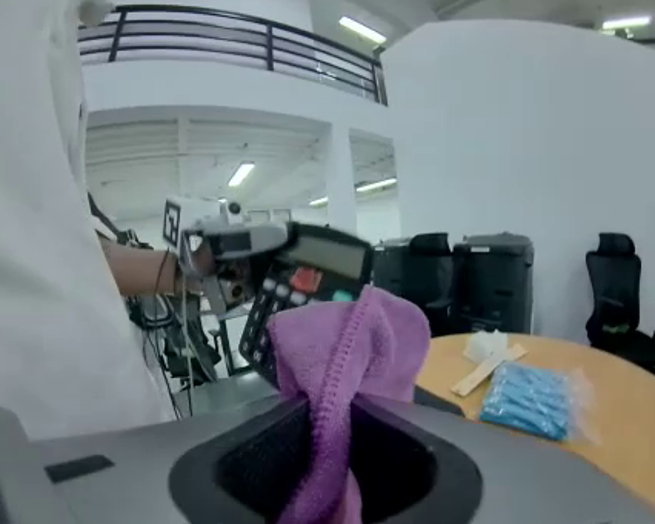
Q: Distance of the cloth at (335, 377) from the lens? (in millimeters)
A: Around 91 millimeters
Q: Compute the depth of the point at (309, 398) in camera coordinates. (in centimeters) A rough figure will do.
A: Around 9 centimeters
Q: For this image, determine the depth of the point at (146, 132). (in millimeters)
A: Around 2018 millimeters
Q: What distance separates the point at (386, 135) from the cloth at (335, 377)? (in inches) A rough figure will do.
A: Around 124 inches
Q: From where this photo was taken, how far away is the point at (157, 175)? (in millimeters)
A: Around 3189 millimeters
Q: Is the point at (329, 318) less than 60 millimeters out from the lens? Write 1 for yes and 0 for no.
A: 0
